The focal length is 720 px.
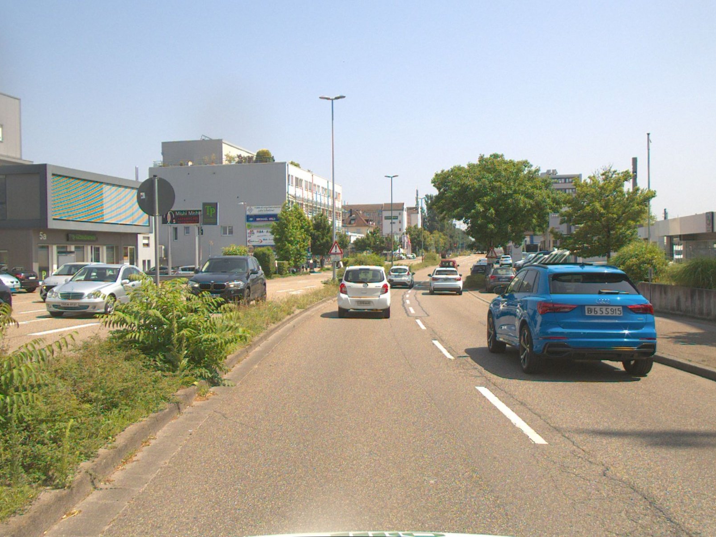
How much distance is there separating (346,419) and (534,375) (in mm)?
3853

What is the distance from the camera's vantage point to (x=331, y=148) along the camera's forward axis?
132 feet

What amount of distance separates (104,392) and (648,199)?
2782cm

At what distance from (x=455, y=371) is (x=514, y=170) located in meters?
37.7

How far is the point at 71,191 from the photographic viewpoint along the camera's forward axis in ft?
151

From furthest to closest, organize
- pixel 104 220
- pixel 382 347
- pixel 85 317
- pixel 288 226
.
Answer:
pixel 288 226 → pixel 104 220 → pixel 85 317 → pixel 382 347

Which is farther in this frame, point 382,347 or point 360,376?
point 382,347

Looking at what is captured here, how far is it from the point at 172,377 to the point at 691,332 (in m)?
12.1

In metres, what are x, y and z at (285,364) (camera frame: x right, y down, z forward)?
(-1.13, 1.42, 11.21)

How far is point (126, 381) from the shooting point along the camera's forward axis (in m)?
6.70

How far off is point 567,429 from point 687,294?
16.1 meters

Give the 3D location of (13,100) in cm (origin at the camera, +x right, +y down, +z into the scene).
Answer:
(-2630, -1227, 5480)

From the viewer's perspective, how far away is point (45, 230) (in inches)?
1781

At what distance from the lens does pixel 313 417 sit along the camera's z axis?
24.1ft

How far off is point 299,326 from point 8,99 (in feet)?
150

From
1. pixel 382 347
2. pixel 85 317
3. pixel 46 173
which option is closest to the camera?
pixel 382 347

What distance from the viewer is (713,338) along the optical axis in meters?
14.4

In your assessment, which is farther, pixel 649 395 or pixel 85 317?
pixel 85 317

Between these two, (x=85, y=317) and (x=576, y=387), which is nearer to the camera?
(x=576, y=387)

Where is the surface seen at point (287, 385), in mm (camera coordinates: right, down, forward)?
(-910, 1424, 9260)

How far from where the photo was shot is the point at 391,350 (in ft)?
43.8

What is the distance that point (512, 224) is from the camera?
53019 mm

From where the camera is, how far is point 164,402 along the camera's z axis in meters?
7.14
